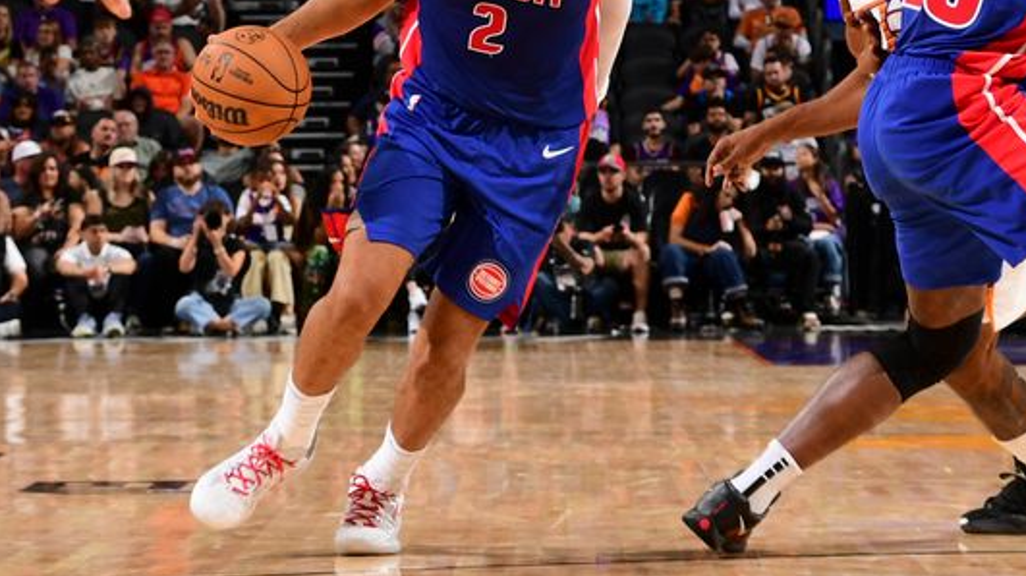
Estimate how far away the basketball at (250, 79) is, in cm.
465.6
